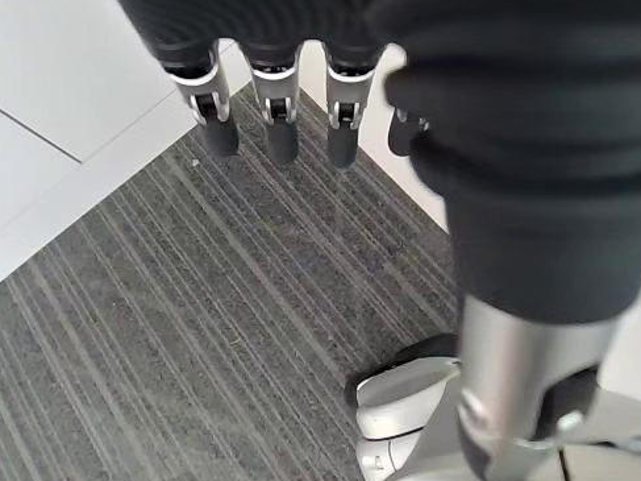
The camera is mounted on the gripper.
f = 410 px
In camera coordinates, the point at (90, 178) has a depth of 74.8 cm.
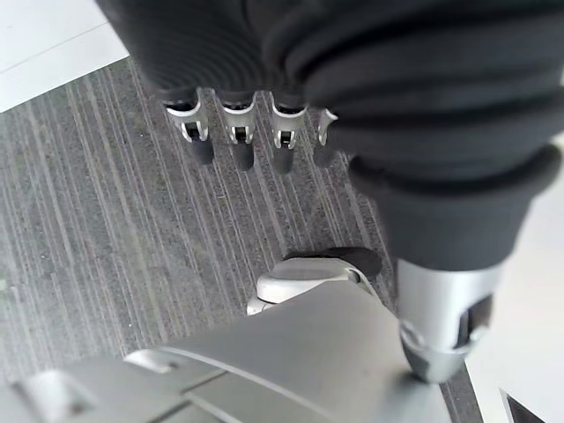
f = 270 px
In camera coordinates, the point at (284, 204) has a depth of 57.7 cm.
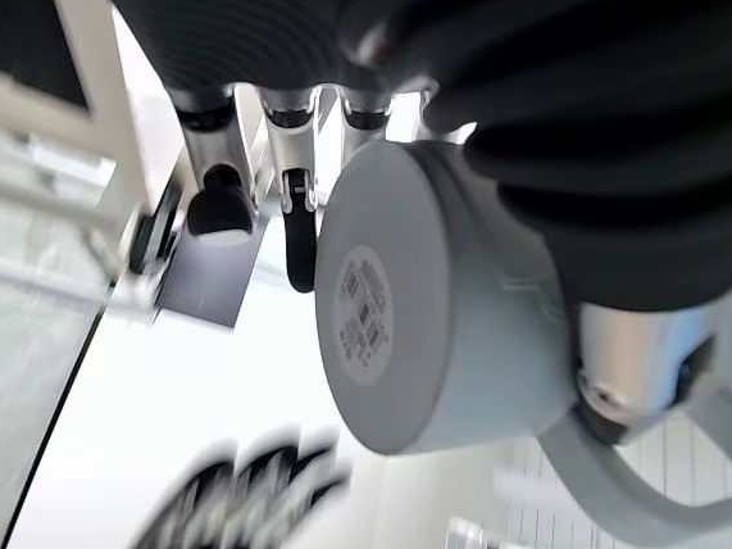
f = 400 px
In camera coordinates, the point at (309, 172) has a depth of 15.0 cm.
